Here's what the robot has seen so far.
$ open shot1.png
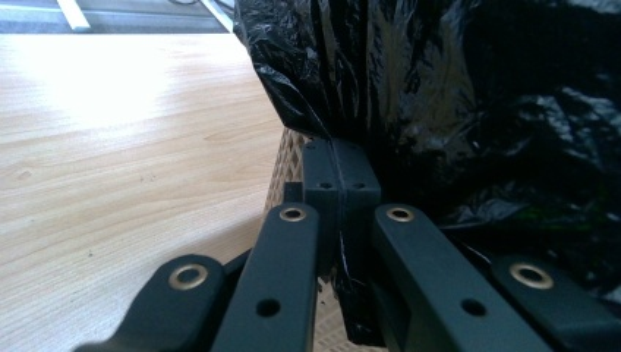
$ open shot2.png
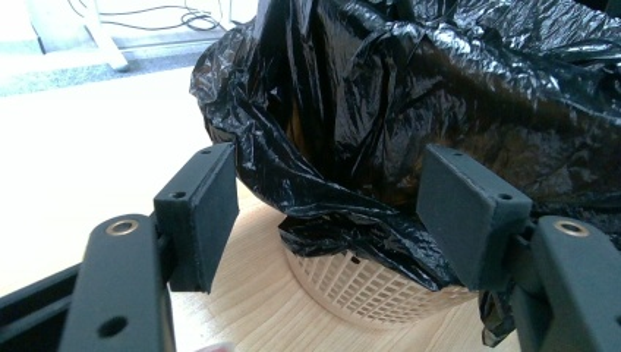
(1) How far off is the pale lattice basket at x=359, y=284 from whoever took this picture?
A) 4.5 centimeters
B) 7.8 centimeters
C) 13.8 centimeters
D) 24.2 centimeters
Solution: D) 24.2 centimeters
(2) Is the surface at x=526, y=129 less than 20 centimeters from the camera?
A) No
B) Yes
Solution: B) Yes
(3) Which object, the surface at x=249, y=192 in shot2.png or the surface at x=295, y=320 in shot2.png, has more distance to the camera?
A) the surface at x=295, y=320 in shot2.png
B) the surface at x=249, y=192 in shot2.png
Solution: B) the surface at x=249, y=192 in shot2.png
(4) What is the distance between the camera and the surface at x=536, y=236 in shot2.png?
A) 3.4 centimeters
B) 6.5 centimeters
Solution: B) 6.5 centimeters
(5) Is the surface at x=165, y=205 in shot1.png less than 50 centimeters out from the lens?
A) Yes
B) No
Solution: A) Yes
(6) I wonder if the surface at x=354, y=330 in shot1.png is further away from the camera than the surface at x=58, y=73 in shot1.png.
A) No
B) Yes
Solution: A) No
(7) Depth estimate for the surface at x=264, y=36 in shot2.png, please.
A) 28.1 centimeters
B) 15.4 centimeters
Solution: B) 15.4 centimeters
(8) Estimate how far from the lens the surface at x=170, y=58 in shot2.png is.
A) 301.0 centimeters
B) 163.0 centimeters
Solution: B) 163.0 centimeters
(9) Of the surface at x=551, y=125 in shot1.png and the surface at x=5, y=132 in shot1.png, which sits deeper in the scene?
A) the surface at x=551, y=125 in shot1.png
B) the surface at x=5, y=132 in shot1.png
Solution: B) the surface at x=5, y=132 in shot1.png
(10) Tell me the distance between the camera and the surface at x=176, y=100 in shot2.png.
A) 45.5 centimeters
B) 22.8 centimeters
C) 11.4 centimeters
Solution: A) 45.5 centimeters
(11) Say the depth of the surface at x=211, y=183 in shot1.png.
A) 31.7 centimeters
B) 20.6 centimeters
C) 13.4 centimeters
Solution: A) 31.7 centimeters
